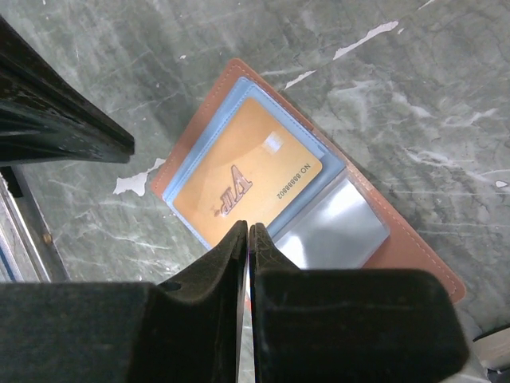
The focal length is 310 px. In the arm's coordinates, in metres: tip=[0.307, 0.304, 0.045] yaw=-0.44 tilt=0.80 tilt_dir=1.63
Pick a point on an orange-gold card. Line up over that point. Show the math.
Orange-gold card: pixel (256, 167)
Where the gripper would land: (275, 211)
Offset right in the picture ≈ -0.010 m
Offset up in the picture ≈ 0.024 m
Picture right, in the arm's axes = (cos(yaw), sin(yaw)) = (cos(-0.44), sin(-0.44)) = (0.905, -0.426)
Picture up, in the arm's axes = (-sin(yaw), cos(yaw)) = (0.426, 0.905)
Move = offset right × picture right + offset up × picture up = -0.010 × (0.905, -0.426) + 0.024 × (0.426, 0.905) = (0.001, 0.026) m
Goal = tip + move = (0.307, 0.304) + (0.001, 0.026) = (0.308, 0.330) m
Length of the move = √(0.001² + 0.026²) = 0.026 m
Lined up before moving (within 0.02 m)? 0.026 ≥ 0.02, so no
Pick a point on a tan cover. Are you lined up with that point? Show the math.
Tan cover: pixel (404, 250)
Where the gripper would land: (275, 211)
Offset right in the picture ≈ 0.066 m
Offset up in the picture ≈ -0.014 m
Picture right, in the arm's axes = (cos(yaw), sin(yaw)) = (cos(-0.44), sin(-0.44)) = (0.905, -0.426)
Picture up, in the arm's axes = (-sin(yaw), cos(yaw)) = (0.426, 0.905)
Move = offset right × picture right + offset up × picture up = 0.066 × (0.905, -0.426) + (-0.014) × (0.426, 0.905) = (0.054, -0.041) m
Goal = tip + move = (0.307, 0.304) + (0.054, -0.041) = (0.361, 0.263) m
Length of the move = √(0.054² + (-0.041)²) = 0.068 m
Lined up (within 0.02 m)? 0.068 ≥ 0.02, so no
